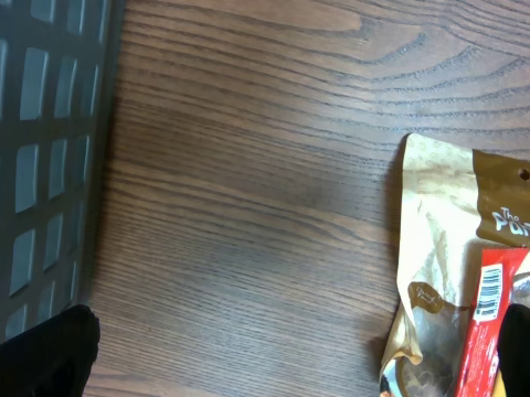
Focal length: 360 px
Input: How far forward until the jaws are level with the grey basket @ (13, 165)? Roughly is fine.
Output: approx. 65 millimetres
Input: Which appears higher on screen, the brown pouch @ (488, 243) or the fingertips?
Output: the brown pouch @ (488, 243)
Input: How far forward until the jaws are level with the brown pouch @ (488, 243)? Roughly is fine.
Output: approx. 100 millimetres
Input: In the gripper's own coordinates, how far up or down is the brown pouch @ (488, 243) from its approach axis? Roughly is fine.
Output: 39 millimetres down
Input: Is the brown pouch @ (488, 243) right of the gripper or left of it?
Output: right
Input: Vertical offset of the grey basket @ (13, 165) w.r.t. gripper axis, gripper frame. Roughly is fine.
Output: 21 millimetres up
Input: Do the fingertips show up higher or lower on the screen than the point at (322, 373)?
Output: higher
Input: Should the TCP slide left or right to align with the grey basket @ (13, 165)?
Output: left
